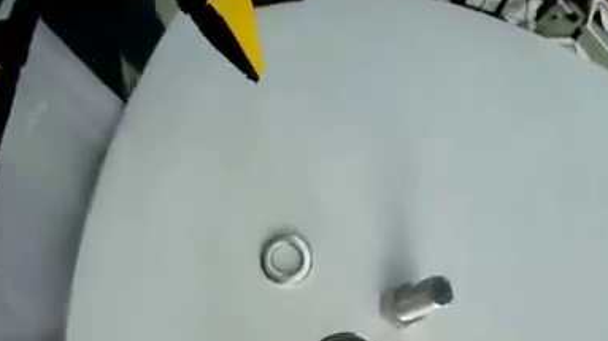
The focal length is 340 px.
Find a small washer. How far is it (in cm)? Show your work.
Location: (286, 260)
Endpoints: (286, 233), (286, 284)
Size in pixels = 284 − 233 = 51 px
True size ≈ 3.6 cm
Distance from the camera = focal length × true size / size in pixels = 340 × 3.6 / 51 = 24.0 cm
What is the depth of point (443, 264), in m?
0.250
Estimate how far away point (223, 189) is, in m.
0.247
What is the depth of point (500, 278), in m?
0.252
